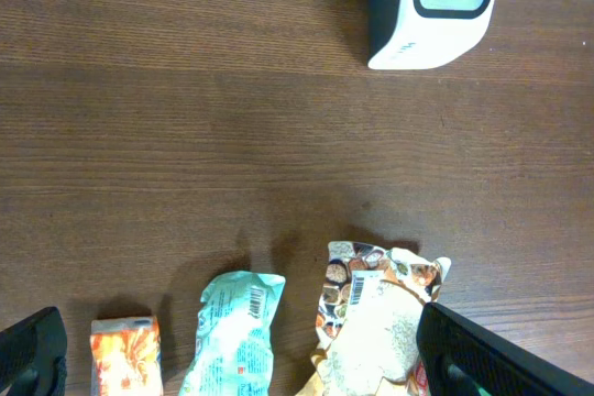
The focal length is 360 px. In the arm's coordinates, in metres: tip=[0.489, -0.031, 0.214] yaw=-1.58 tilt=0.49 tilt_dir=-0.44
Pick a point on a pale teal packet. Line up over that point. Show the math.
Pale teal packet: at (229, 370)
Going straight down, the gripper lands at: (187, 233)
Offset right in the image ≈ 0.033 m
Offset up in the image ≈ -0.107 m
Image right, in the arm's axes = (cos(yaw), sin(yaw)) = (cos(-1.58), sin(-1.58)) = (-0.009, -1.000)
Image up, in the arm's axes = (-sin(yaw), cos(yaw)) = (1.000, -0.009)
Move = offset right × image right + offset up × image up = 0.033 × (-0.009, -1.000) + (-0.107) × (1.000, -0.009) = (-0.107, -0.032) m
Target = tip + move = (0.489, -0.031) + (-0.107, -0.032) = (0.382, -0.063) m
Length of the move = √((-0.107)² + (-0.032)²) = 0.112 m
Lined up to begin with (within 0.02 m)? 0.112 ≥ 0.02, so no
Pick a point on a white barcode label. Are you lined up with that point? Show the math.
White barcode label: at (256, 292)
Going straight down, the gripper lands at: (187, 233)
Offset right in the image ≈ 0.054 m
Offset up in the image ≈ -0.044 m
Image right, in the arm's axes = (cos(yaw), sin(yaw)) = (cos(-1.58), sin(-1.58)) = (-0.009, -1.000)
Image up, in the arm's axes = (-sin(yaw), cos(yaw)) = (1.000, -0.009)
Move = offset right × image right + offset up × image up = 0.054 × (-0.009, -1.000) + (-0.044) × (1.000, -0.009) = (-0.044, -0.054) m
Target = tip + move = (0.489, -0.031) + (-0.044, -0.054) = (0.445, -0.085) m
Length of the move = √((-0.044)² + (-0.054)²) = 0.070 m
Lined up (within 0.02 m)? 0.070 ≥ 0.02, so no
